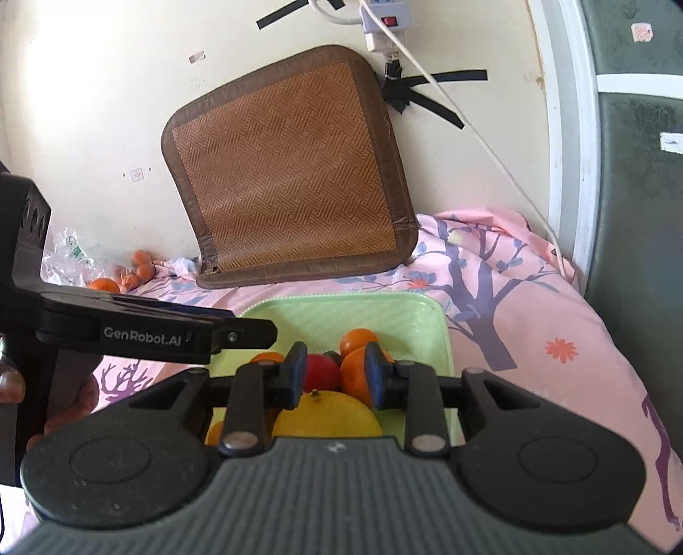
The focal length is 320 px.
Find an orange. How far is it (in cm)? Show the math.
Location: (357, 338)
Edge pixels: (339, 347), (372, 331)
Size in the image = √((372 − 339)² + (347 − 331)²) = 37 px
Physical size ≈ 2.9 cm
Distance from the camera = focal length × physical size ÷ size in the image = 320 × 2.9 ÷ 37 = 25.1 cm
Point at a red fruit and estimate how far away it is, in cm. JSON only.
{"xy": [323, 374], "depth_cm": 21.5}
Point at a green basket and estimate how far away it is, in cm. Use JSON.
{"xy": [409, 322], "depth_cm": 25.4}
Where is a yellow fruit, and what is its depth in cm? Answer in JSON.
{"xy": [323, 413], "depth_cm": 15.6}
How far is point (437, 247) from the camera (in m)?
0.424
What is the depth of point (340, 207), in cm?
48.5
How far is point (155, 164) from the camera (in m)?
0.516
